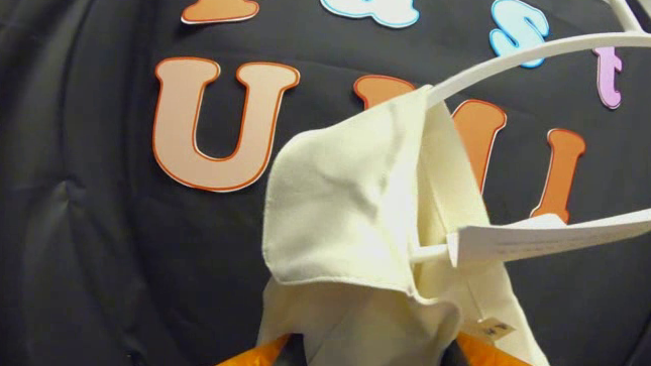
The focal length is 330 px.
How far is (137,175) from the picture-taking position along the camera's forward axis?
67.5cm

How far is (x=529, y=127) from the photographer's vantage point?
0.646 metres

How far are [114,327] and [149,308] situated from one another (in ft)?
0.496

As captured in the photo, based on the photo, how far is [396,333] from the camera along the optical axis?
0.391 feet

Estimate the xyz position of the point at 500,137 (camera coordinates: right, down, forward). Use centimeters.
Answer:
(39.0, -12.0, 64.5)

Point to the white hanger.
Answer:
(638, 40)

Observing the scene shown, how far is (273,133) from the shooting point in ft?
2.157

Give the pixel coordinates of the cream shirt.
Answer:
(358, 227)

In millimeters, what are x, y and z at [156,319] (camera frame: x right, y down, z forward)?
(-467, 403, 711)

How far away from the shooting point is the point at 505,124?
2.105ft

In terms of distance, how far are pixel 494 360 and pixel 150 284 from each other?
82.1 cm

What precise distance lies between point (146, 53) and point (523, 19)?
96.8 cm

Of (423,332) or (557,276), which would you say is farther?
(557,276)

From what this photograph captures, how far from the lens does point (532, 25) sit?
641mm

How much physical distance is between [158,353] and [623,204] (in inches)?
57.94

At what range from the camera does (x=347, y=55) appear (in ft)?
2.140

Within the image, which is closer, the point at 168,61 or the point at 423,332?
the point at 423,332

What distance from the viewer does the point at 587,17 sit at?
635mm
